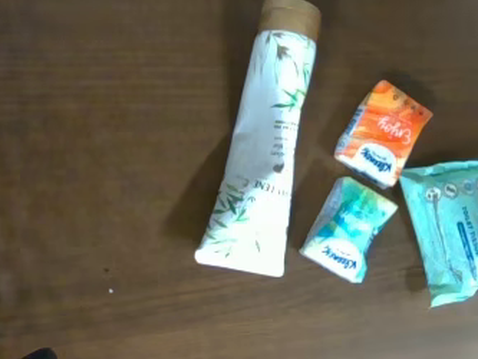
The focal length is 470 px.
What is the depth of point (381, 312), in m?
0.41
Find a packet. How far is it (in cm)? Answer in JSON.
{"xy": [447, 187], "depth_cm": 38.8}
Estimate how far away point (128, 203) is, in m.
0.37
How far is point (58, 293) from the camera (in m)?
0.35
